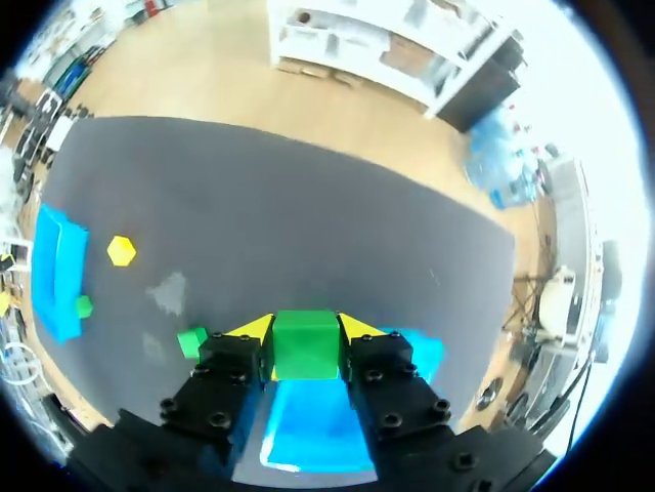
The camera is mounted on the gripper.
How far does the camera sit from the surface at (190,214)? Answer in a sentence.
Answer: That's 25.3 cm.
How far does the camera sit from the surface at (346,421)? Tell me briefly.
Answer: Depth: 22.9 cm.
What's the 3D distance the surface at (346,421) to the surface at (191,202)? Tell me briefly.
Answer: Around 38.0 cm.
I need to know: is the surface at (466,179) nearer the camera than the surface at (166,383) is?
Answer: No
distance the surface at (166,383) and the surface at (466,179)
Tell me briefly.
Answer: approx 160.8 cm
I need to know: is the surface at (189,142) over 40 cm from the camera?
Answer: No
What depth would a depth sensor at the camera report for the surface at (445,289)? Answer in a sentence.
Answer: The camera is 27.1 cm from the surface at (445,289).
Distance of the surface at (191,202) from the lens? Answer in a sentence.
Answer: That's 25.5 cm.
